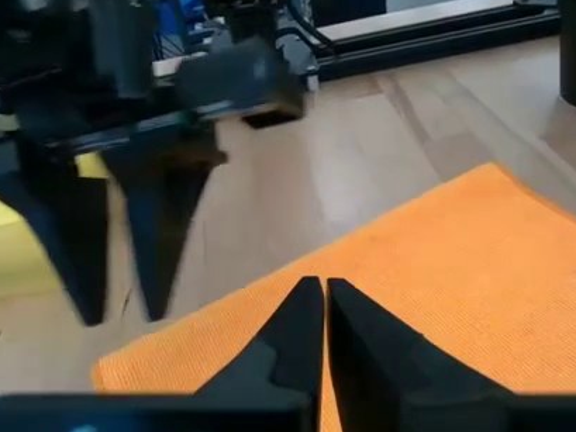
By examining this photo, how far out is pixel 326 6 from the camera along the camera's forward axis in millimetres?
2150

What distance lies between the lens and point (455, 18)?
1.847ft

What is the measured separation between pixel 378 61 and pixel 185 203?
397mm

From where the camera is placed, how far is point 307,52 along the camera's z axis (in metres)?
0.52

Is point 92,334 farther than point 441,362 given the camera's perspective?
Yes

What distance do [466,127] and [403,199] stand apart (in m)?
0.12

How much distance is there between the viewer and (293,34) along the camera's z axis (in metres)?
0.52

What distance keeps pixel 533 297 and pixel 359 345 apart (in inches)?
9.01

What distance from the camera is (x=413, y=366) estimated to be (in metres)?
0.06

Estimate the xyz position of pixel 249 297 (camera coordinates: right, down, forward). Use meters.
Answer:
(-0.025, 0.053, 0.296)

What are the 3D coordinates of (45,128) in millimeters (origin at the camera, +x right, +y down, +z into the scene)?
(-100, -36, 187)

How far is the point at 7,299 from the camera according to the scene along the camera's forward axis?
33.5cm

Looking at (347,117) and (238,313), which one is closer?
(238,313)

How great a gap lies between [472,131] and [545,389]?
0.25 m

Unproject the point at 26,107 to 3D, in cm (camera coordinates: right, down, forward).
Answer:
(-10.7, -4.4, 18.5)

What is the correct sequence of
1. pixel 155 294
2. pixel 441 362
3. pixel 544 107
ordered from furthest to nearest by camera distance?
1. pixel 544 107
2. pixel 155 294
3. pixel 441 362

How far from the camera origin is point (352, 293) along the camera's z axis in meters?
0.10

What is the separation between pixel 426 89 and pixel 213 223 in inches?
10.68

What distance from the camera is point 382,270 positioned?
295mm

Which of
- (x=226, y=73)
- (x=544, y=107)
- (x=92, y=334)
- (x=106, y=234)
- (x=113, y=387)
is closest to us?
(x=226, y=73)

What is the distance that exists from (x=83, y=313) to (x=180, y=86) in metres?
0.11

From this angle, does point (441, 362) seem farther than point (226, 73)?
No

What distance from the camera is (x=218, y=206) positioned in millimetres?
382
